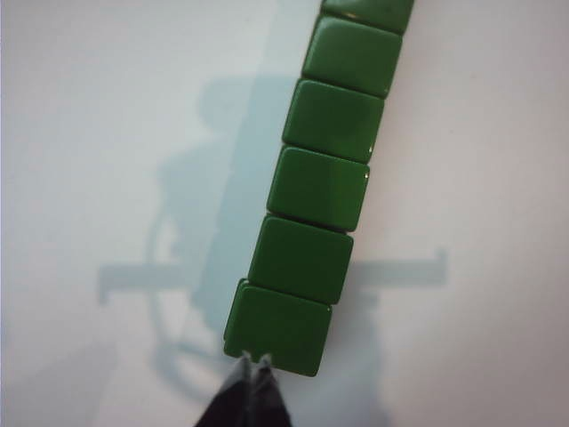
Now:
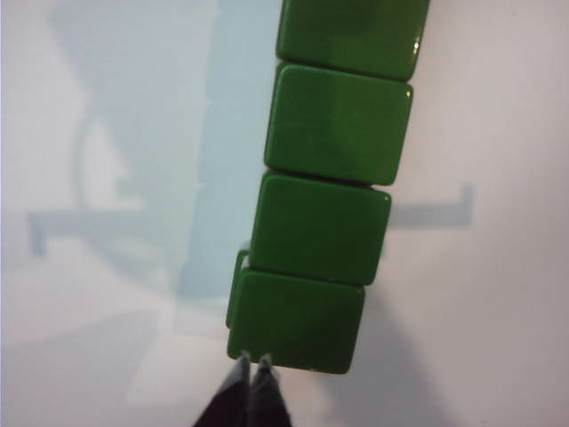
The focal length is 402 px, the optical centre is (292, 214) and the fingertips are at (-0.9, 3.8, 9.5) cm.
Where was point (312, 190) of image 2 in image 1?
[299, 229]
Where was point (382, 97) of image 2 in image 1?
[350, 171]
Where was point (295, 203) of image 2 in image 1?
[286, 237]
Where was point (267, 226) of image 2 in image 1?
[264, 252]
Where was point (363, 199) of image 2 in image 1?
[334, 239]
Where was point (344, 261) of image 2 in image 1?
[318, 284]
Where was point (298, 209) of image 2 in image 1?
[287, 242]
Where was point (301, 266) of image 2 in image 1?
[287, 285]
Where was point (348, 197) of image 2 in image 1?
[323, 236]
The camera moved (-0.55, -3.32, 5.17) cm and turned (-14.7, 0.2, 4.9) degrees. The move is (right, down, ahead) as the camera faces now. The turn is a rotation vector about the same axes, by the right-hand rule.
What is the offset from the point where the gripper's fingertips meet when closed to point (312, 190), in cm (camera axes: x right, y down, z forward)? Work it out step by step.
In image 1: (299, 229)
Lens distortion: small
With the camera's turn undone = (299, 229) rotated by (14.7, -0.2, -4.9) degrees = (295, 124)
Shift in y = 124 − 190 = -66 px
Pixels from centre = 124 − 214 = -90 px
Depth = (focal length × move down − pixels from centre × move ahead) / shift = (402 × (-3.32) − (-90) × 5.17) / (-66) = (-1334.64 − (-465.3)) / (-66) = -869.34 / (-66) = 13.2 cm
Right of the camera = (x − centre x) × depth / focal length = (312 − 292) × 13.2 / 402 = 0.7 cm
Down from the camera = (y − centre y) × depth / focal length = (190 − 214) × 13.2 / 402 = -0.8 cm
From the fingertips = (right, down, depth) − fingertips = (0.7, -0.8, 13.2) − (-0.9, 3.8, 9.5) = (1.6, -4.6, 3.7) cm
Between the fingers? no
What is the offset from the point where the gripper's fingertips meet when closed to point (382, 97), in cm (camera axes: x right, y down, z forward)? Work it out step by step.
In image 1: (350, 171)
Lens distortion: small
With the camera's turn undone = (350, 171) rotated by (14.7, -0.2, -4.9) degrees = (344, 56)
Shift in y = 56 − 97 = -41 px
Pixels from centre = 56 − 214 = -158 px
Depth = (focal length × move down − pixels from centre × move ahead) / shift = (402 × (-3.32) − (-158) × 5.17) / (-41) = (-1334.64 − (-816.86)) / (-41) = -517.78 / (-41) = 12.6 cm
Right of the camera = (x − centre x) × depth / focal length = (382 − 292) × 12.6 / 402 = 2.8 cm
Down from the camera = (y − centre y) × depth / focal length = (97 − 214) × 12.6 / 402 = -3.7 cm
From the fingertips = (right, down, depth) − fingertips = (2.8, -3.7, 12.6) − (-0.9, 3.8, 9.5) = (3.7, -7.5, 3.1) cm
Between the fingers? no
